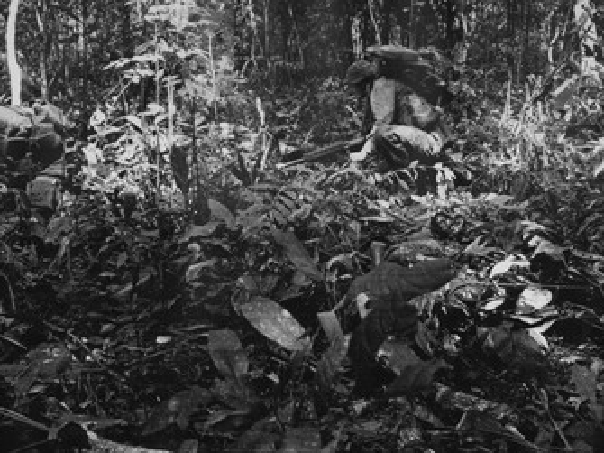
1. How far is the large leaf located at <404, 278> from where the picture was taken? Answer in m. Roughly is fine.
Roughly 2.7 m from the viewpoint.
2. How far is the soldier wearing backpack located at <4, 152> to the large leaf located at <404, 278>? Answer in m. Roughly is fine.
The distance is about 2.7 m.
